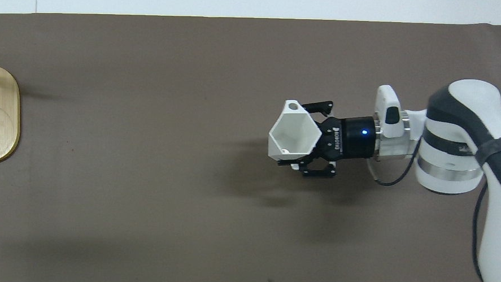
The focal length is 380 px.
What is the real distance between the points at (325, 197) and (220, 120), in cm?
28.9
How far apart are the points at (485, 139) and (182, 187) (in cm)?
54.7
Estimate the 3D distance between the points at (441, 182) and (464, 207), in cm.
32.8
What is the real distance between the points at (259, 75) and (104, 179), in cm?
42.2
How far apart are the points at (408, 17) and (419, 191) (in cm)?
40.4
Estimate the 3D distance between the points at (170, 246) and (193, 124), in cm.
27.9
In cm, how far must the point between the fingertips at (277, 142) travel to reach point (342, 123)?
12.1
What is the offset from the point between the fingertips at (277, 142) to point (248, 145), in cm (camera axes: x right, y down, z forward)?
-4.0, -1.1, 13.0
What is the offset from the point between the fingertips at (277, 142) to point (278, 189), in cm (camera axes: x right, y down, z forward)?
2.6, 8.7, 11.7
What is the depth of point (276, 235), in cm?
84.9
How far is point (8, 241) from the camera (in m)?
0.839
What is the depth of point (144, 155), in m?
0.858
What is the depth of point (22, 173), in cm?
84.9
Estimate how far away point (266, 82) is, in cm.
87.7
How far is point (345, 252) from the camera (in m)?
0.845
